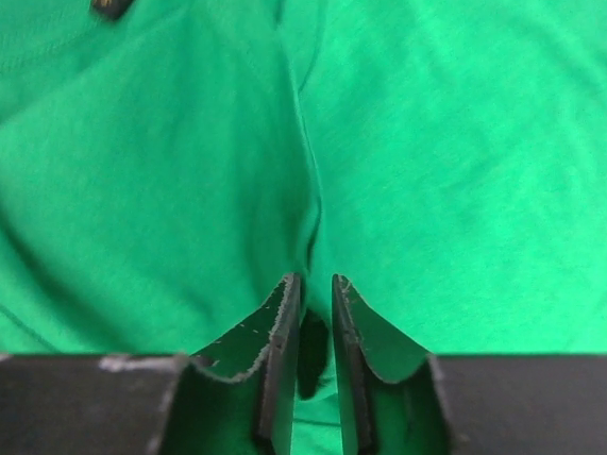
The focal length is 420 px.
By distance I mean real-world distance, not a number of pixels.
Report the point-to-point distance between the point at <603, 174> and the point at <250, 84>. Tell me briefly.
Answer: Best guess: 0.22 meters.
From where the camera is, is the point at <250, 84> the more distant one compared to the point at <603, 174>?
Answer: nope
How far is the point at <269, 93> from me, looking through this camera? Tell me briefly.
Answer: Roughly 0.17 meters.
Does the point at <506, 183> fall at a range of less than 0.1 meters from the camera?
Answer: nope
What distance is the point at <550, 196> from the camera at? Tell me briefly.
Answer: 0.23 meters from the camera.
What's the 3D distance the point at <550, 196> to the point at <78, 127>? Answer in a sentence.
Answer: It comes to 0.23 meters.
